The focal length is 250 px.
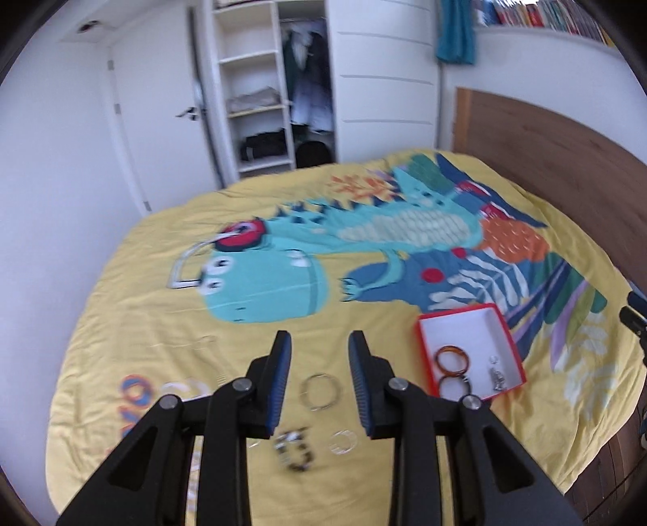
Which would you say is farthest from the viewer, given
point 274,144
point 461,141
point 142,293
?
point 274,144

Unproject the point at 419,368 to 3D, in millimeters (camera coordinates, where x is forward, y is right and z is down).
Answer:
(424, 189, 183)

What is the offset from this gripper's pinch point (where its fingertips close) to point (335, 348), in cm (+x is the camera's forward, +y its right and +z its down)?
(34.8, 3.0, 11.6)

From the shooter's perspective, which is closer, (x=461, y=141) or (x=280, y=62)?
(x=280, y=62)

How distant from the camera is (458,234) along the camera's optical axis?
2.316ft

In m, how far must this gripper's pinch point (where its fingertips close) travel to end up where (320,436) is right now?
0.33

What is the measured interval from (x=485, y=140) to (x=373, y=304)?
1.20 meters

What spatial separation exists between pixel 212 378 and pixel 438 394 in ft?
1.42

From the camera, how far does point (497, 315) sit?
0.45 metres

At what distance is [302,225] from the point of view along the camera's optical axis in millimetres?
798

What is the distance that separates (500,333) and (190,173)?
2.15 meters

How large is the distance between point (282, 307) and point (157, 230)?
78.5cm

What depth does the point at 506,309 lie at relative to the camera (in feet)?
1.56

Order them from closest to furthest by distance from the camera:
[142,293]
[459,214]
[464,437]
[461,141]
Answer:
[464,437], [142,293], [459,214], [461,141]

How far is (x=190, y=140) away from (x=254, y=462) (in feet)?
6.54

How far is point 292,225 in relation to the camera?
0.80 metres

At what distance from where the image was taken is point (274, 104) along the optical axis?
124.9 cm

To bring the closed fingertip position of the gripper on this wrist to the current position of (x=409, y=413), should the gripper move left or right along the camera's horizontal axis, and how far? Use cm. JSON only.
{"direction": "right", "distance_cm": 2.7}

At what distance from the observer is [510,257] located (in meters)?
0.57

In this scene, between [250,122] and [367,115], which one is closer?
[367,115]

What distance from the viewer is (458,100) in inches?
40.75

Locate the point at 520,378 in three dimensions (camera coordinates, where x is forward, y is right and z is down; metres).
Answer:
(0.342, 0.402, 0.213)

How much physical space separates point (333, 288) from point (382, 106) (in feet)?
4.29

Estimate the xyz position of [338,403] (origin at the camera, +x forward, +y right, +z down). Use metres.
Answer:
(0.397, 0.033, 0.232)

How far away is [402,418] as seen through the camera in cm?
6.2

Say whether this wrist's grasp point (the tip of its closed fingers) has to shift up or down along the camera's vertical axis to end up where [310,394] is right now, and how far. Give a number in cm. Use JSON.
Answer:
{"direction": "down", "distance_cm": 18.7}

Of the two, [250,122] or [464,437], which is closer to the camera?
[464,437]
